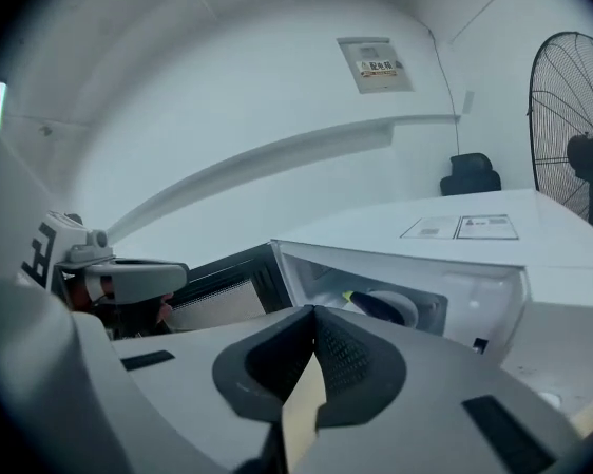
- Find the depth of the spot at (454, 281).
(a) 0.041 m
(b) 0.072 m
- (b) 0.072 m
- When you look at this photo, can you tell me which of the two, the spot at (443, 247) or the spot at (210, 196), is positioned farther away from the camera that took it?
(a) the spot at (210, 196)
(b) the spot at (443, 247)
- (a) the spot at (210, 196)
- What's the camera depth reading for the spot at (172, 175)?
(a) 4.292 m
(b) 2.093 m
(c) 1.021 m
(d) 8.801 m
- (c) 1.021 m
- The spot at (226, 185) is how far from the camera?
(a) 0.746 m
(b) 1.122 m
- (b) 1.122 m
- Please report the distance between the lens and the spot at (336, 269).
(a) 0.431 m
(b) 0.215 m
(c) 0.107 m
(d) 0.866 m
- (a) 0.431 m
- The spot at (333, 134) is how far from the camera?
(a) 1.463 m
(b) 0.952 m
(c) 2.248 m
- (b) 0.952 m
